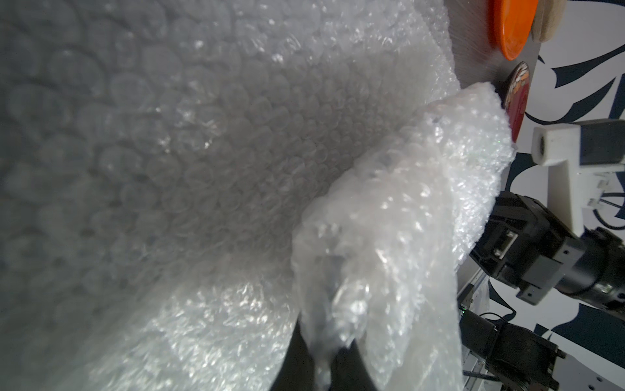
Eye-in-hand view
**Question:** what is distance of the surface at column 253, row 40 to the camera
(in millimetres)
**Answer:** 83 millimetres.

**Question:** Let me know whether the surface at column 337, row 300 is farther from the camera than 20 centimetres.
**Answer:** No.

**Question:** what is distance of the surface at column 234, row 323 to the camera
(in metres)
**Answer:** 0.117 metres.

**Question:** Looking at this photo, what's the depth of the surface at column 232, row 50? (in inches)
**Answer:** 3.2 inches.

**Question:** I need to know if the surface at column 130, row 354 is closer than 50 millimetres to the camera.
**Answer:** No.

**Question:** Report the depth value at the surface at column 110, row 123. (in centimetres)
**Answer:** 6.7 centimetres.

